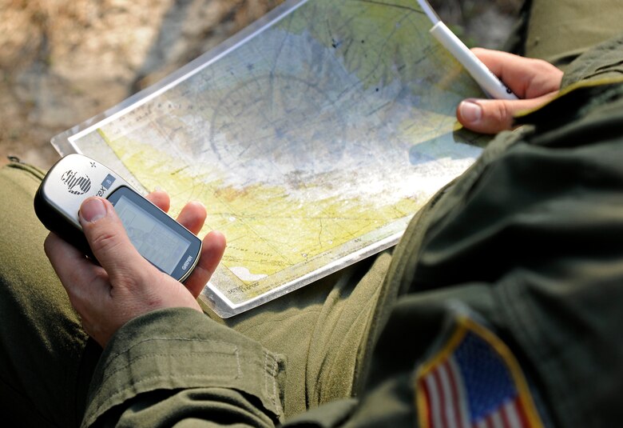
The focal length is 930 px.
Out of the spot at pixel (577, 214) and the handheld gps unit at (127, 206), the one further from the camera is the handheld gps unit at (127, 206).
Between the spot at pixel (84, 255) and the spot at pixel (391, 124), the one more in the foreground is the spot at pixel (84, 255).
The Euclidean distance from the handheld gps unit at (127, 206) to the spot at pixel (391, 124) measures 184 millimetres.
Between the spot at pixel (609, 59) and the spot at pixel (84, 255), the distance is 312 millimetres.
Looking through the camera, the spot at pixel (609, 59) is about 518 millimetres away.
